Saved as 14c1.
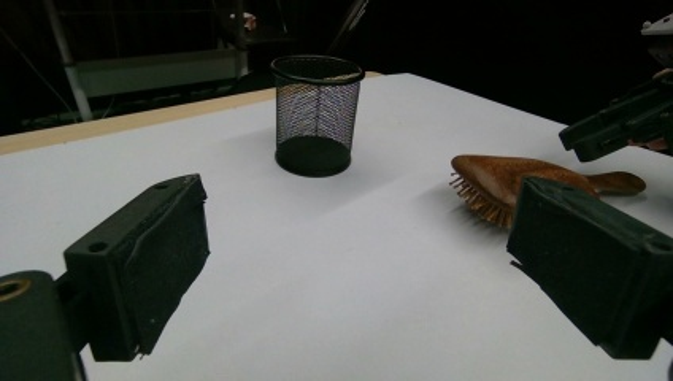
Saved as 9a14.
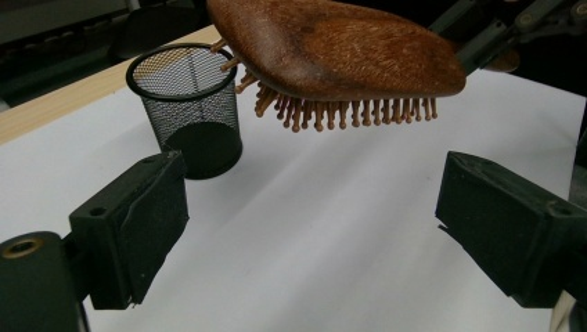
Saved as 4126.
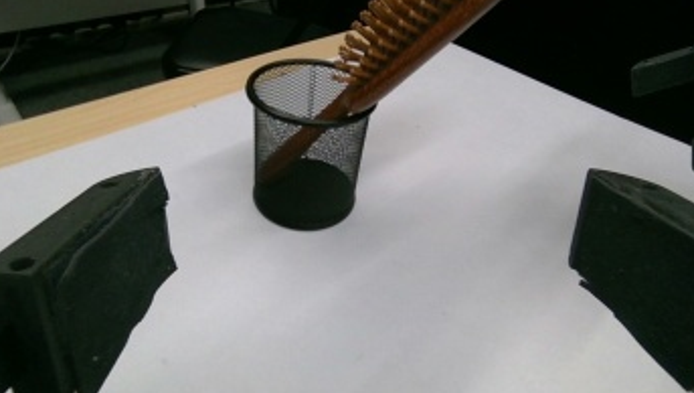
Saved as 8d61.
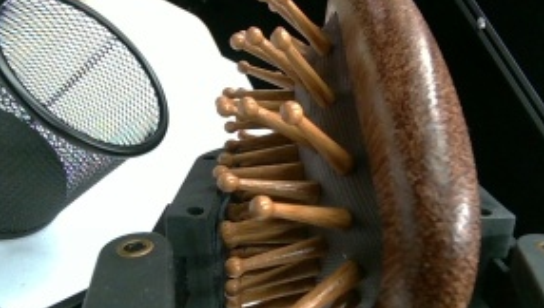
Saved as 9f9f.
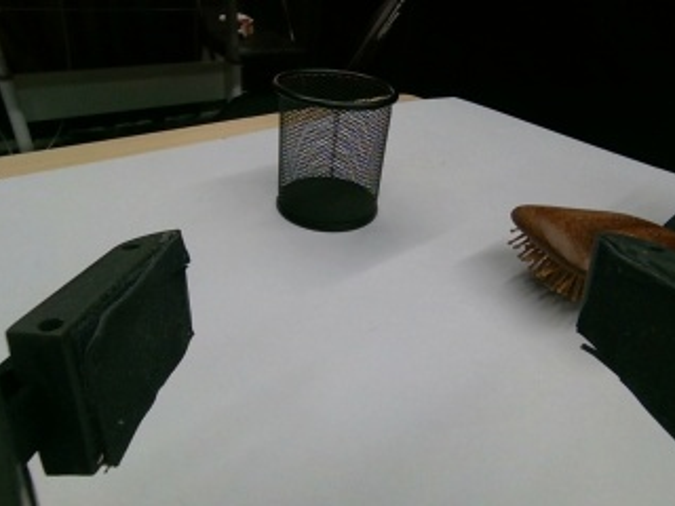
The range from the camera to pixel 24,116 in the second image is 38 cm.
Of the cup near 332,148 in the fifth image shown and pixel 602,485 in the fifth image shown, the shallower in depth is pixel 602,485 in the fifth image shown.
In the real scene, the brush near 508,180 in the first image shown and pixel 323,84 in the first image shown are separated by 18 cm, point to point.
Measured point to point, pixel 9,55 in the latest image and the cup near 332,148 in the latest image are 182 cm apart.
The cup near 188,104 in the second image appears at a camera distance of 23 cm.
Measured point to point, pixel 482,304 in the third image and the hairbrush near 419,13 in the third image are 20 cm apart.
